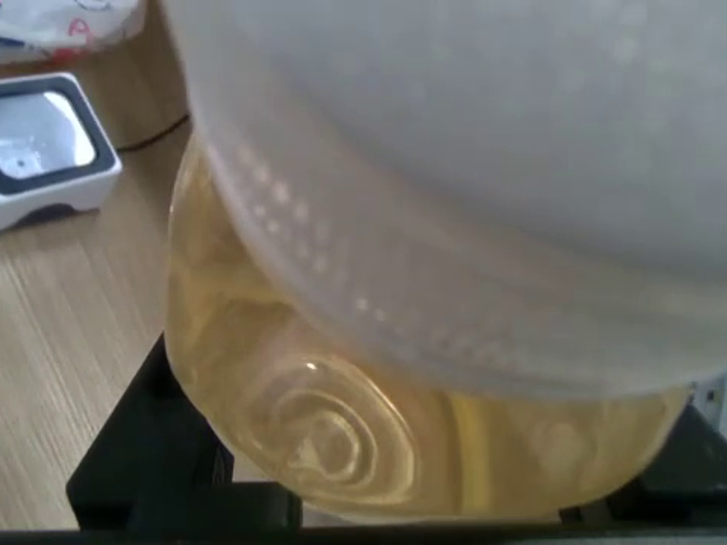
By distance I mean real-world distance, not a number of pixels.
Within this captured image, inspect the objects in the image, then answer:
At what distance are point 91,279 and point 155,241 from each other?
2.81 inches

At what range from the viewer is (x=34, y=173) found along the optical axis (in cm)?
34.0

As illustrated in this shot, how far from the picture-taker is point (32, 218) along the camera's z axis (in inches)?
14.46

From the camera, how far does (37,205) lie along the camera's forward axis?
35.1 centimetres

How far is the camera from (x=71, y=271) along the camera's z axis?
1.279 feet

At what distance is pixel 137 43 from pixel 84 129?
0.678 ft

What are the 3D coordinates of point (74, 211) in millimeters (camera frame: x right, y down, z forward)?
(-238, -51, 396)

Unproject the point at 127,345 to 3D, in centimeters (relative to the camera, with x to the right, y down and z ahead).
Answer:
(-19.5, 6.1, 40.0)

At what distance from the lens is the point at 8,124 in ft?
1.115

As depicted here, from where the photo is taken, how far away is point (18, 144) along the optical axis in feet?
1.115

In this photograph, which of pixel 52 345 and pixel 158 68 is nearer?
pixel 52 345

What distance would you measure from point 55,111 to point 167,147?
0.143m

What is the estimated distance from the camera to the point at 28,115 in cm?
35.1

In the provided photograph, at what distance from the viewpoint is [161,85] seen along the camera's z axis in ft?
1.726

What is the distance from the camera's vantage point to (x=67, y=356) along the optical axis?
1.196ft

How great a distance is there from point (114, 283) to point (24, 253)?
2.77 inches

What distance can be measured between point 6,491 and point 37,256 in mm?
171

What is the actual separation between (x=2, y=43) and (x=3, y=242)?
153mm

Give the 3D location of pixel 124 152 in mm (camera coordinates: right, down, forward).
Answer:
(-229, -116, 463)
